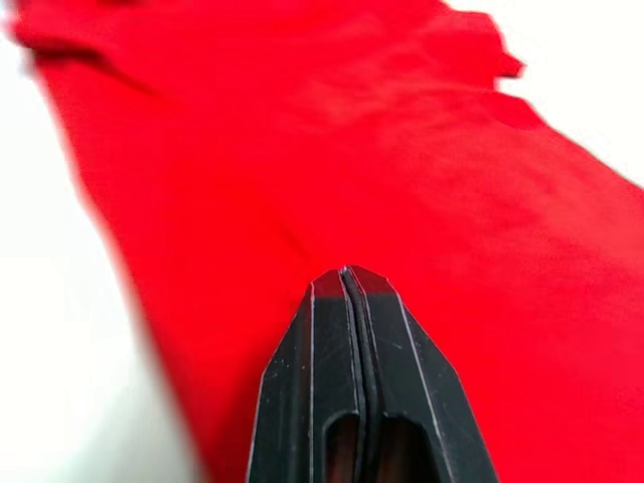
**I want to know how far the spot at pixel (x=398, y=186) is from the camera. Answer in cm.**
roughly 15.9 cm

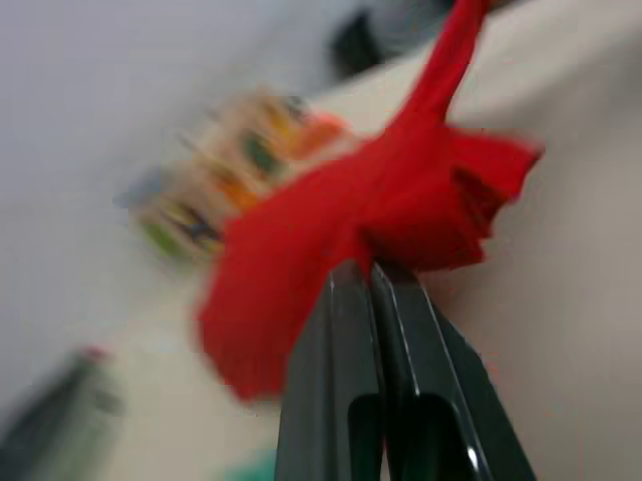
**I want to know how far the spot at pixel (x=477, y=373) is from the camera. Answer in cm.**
roughly 6.3 cm

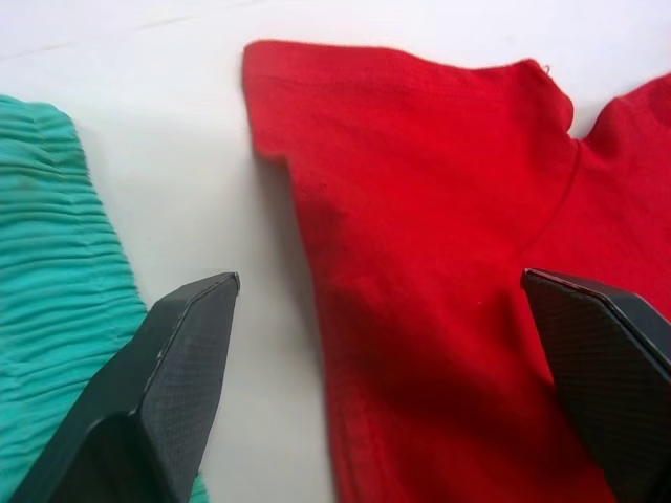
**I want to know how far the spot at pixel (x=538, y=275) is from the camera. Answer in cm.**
roughly 8.7 cm

